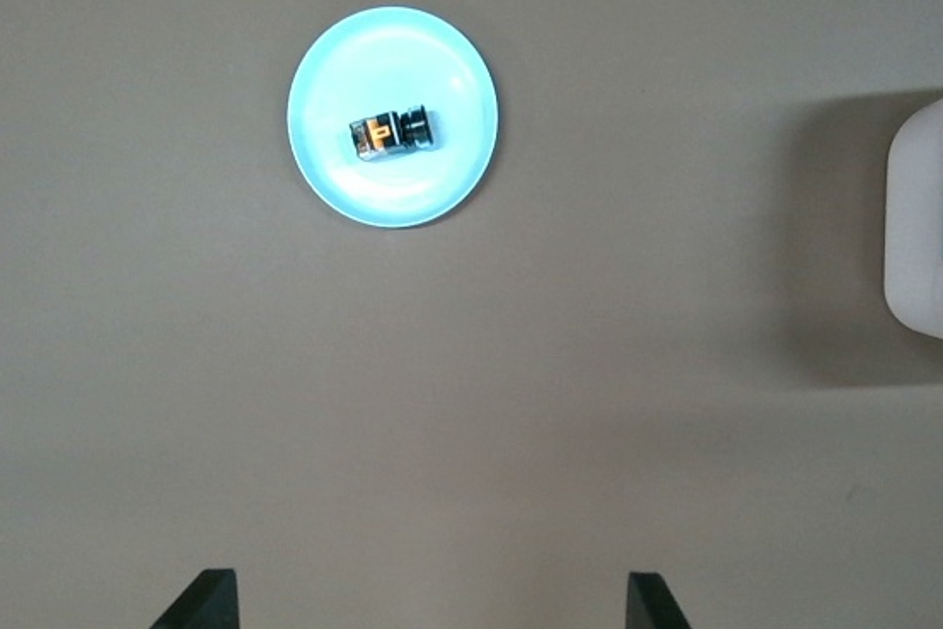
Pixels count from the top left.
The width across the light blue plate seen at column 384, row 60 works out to 18.3 cm.
